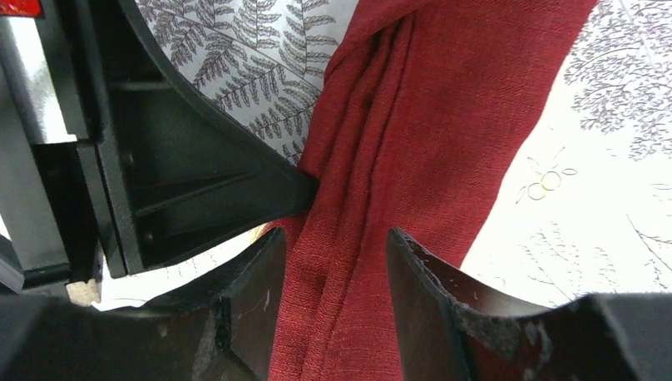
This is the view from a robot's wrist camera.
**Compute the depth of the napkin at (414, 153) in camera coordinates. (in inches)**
Close to 6.3 inches.

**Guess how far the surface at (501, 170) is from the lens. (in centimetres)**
Around 16.0 centimetres.

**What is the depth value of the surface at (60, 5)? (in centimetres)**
It's 8.1 centimetres away.

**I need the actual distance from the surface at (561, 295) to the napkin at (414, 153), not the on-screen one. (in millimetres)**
Somewhere around 113 millimetres.

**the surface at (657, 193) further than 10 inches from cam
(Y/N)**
N.

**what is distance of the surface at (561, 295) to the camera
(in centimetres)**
About 18.5 centimetres from the camera.

